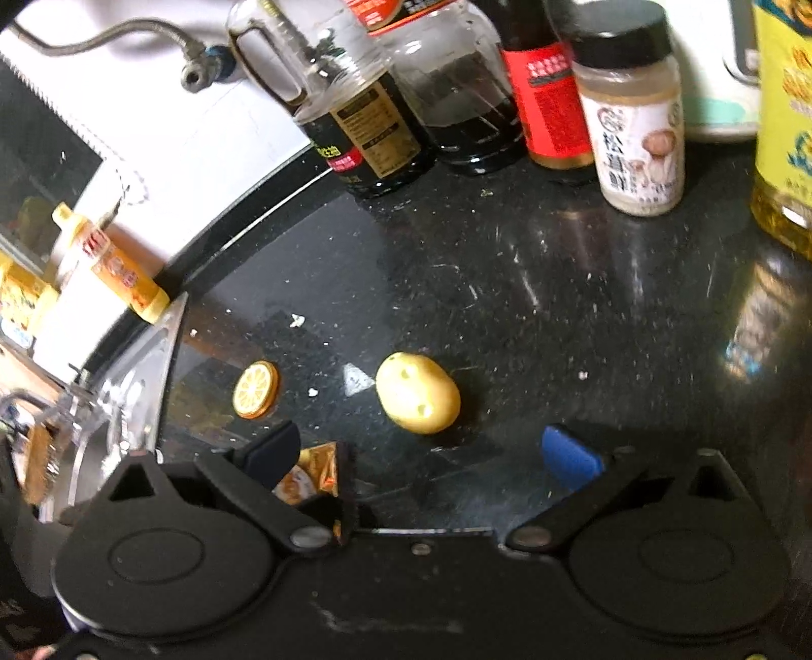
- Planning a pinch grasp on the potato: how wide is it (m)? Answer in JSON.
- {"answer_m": 0.045}
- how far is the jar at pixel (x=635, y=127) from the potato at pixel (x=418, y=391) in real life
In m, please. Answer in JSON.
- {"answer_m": 0.165}
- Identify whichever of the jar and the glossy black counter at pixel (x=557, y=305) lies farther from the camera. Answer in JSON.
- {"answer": "glossy black counter"}
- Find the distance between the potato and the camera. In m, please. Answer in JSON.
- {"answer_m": 0.168}
